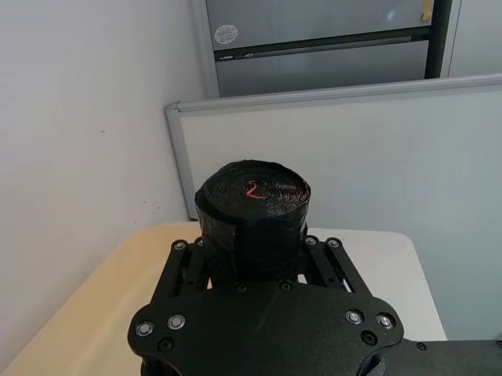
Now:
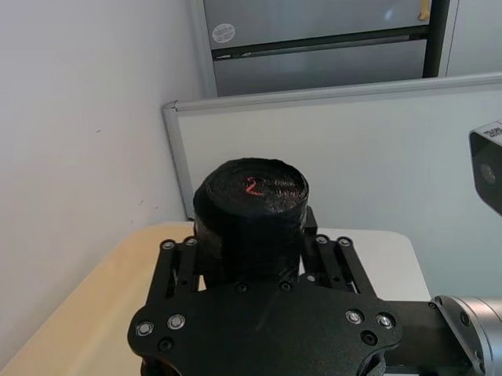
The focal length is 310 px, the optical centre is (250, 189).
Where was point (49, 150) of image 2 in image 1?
[53, 150]
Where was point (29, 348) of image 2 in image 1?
[33, 347]
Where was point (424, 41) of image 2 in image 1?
[426, 41]
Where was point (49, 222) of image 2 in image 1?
[53, 221]
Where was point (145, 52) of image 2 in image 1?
[148, 53]
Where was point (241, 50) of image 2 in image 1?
[244, 51]
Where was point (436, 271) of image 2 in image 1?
[438, 272]
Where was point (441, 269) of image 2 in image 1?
[443, 270]
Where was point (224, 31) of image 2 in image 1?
[227, 32]
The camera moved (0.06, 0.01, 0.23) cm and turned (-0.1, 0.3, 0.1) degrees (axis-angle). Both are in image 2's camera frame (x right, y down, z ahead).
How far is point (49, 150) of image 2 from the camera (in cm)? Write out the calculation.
Match in image 1: (53, 150)
Lens distortion: small
Corrected for the turn = (53, 150) rotated by (0.1, -0.3, -0.1) degrees = (51, 150)
Parallax in x = 51 - 49 = 2 px, too small to triangulate
Depth ~ 40.7 cm
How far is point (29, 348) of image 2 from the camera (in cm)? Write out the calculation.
Match in image 1: (33, 347)
Lens distortion: small
Corrected for the turn = (33, 347) rotated by (0.1, -0.3, -0.1) degrees = (31, 347)
Parallax in x = 31 - 29 = 2 px, too small to triangulate
Depth ~ 34.6 cm
